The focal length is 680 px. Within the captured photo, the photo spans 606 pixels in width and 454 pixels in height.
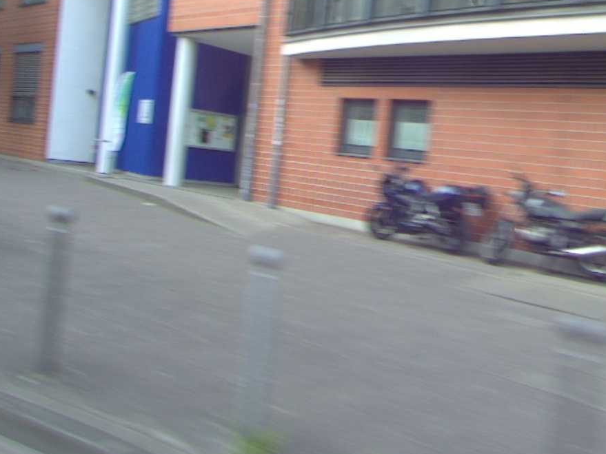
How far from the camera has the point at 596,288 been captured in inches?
309

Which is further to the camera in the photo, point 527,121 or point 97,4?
point 97,4

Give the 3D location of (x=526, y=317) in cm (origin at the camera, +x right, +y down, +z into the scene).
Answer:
(214, 85, 633)

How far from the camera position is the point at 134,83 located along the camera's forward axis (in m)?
20.2

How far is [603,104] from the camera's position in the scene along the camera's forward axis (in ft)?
28.8

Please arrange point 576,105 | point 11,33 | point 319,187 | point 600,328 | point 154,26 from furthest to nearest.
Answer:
point 11,33, point 154,26, point 319,187, point 576,105, point 600,328

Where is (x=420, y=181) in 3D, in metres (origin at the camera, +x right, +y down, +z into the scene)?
(1.95, -0.73, 11.18)

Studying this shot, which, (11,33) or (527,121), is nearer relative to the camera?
(527,121)

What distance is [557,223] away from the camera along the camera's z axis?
28.6ft

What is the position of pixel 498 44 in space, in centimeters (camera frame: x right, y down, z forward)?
(282, -256, 948)

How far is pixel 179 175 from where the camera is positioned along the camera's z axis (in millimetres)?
17738

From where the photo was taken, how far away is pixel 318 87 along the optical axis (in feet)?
43.6

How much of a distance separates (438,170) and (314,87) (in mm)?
3540

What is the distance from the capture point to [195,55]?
1890 centimetres

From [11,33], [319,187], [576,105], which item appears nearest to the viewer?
[576,105]

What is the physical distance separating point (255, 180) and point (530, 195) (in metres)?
7.00

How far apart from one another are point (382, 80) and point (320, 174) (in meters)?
2.22

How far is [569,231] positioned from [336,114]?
5.60 m

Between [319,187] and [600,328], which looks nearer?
[600,328]

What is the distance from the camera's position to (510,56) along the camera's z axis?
10.00 metres

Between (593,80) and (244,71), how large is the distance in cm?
1247

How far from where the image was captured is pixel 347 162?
12.6 m

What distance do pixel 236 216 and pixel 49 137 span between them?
12.6 m
